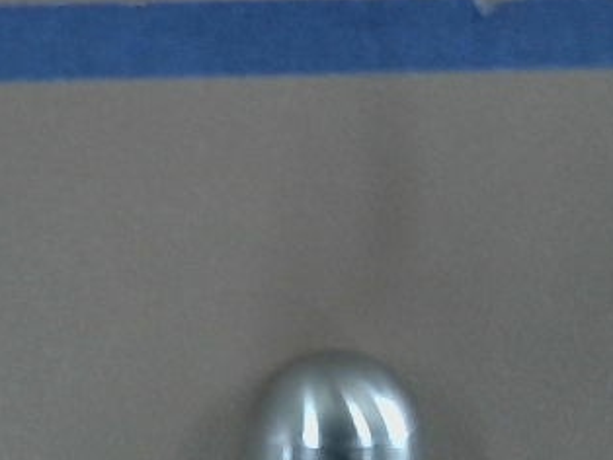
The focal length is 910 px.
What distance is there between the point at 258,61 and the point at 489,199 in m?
0.038

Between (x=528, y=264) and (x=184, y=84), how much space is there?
0.055m

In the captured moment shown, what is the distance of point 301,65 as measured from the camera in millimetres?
126

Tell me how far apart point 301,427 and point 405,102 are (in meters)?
0.048

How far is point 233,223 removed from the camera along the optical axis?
0.129 meters

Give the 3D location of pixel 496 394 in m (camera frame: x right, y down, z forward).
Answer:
(0.029, 0.025, 0.137)

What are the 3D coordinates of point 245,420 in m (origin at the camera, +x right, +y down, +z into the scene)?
(-0.009, 0.029, 0.135)

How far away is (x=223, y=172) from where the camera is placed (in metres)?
0.128

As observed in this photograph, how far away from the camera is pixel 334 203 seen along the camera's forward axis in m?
0.130

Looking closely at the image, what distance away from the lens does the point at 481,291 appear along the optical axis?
0.440 ft

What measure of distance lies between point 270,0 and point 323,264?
37 mm

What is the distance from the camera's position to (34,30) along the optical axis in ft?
0.403

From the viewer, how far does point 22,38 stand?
0.403ft

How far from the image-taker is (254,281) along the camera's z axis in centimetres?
13.1

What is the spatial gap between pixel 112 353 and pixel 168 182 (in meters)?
0.027

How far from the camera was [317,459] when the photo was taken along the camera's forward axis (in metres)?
0.126

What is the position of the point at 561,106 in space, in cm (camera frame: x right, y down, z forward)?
(3.5, -1.7, 13.0)
